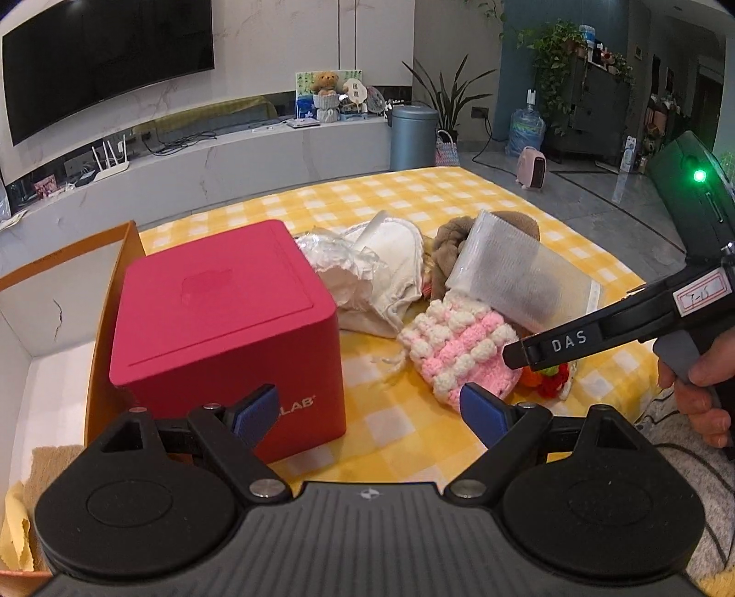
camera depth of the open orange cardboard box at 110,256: 25.5 centimetres
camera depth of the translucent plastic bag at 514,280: 26.8 centimetres
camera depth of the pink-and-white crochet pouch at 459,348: 24.1 centimetres
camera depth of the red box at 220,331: 14.5 centimetres
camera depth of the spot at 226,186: 150.3 centimetres
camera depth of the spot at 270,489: 5.7 centimetres
